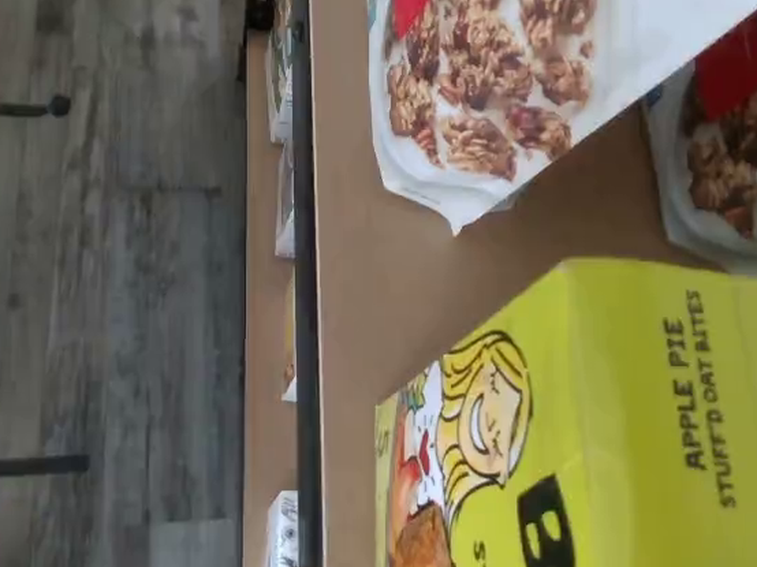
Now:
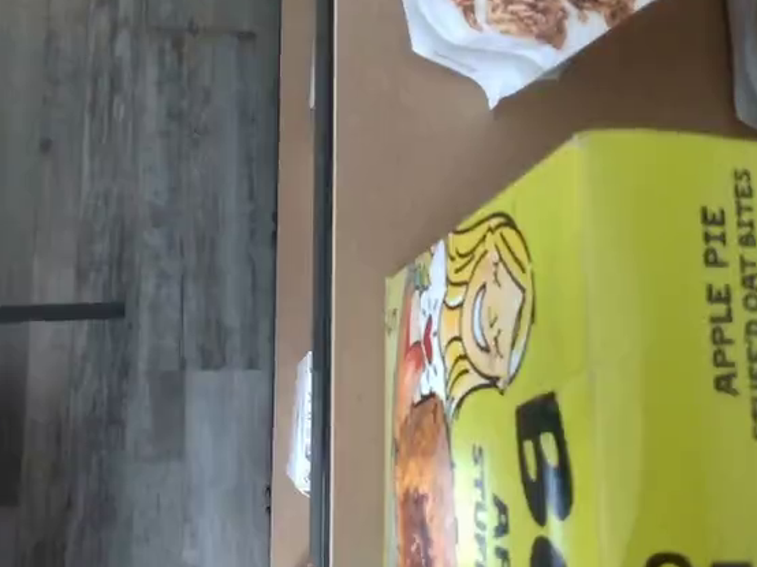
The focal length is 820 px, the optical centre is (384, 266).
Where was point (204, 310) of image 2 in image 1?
[170, 459]
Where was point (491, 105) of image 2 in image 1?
[454, 233]
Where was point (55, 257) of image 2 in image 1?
[19, 411]
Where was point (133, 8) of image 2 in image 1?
[104, 170]
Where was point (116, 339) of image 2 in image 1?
[79, 493]
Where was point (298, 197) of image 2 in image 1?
[265, 341]
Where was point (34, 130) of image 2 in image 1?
[3, 286]
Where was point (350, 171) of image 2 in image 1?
[333, 293]
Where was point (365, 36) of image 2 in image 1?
[342, 177]
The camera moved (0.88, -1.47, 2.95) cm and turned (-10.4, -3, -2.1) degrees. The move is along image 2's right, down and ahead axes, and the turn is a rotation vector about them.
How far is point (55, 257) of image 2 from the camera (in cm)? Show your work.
Match in image 1: (19, 411)
Lens distortion: small
With the camera's turn undone = (19, 411) rotated by (10.4, 3, 2.1) degrees = (72, 247)
Parallax in x = 72 - 55 = 17 px
Pixels from centre = 72 - 384 = -312 px
Depth = (focal length * move right - pixels from centre * move ahead) / parallax = (820 * 0.88 - (-312) * 2.95) / 17 = (721.6 - (-920.4)) / 17 = 1642 / 17 = 96.6 cm
